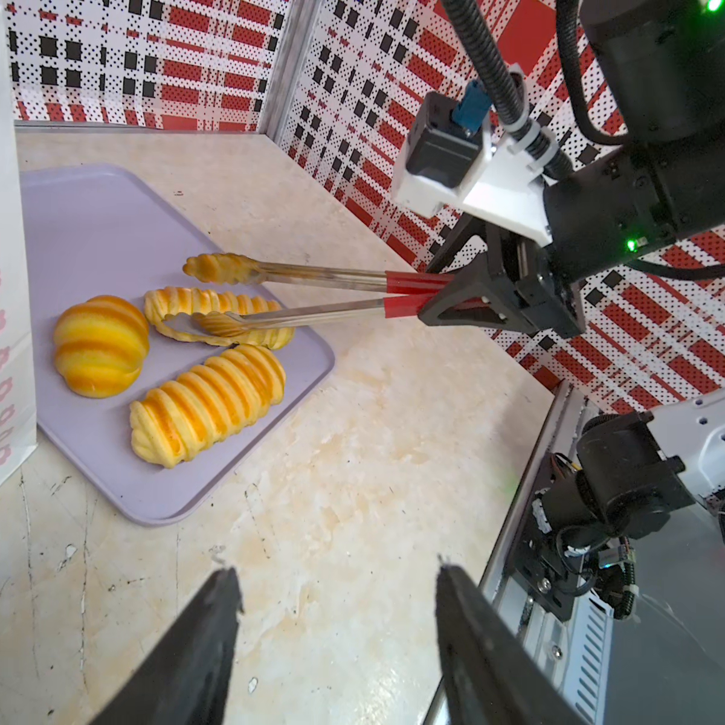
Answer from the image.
Right or left: which way to slide the gripper toward the ridged pastry seen at 217,399?
Answer:
left
What forward advance puts the fingertips level with the ridged pastry seen at 217,399? [centimeters]
Answer:
22.0cm
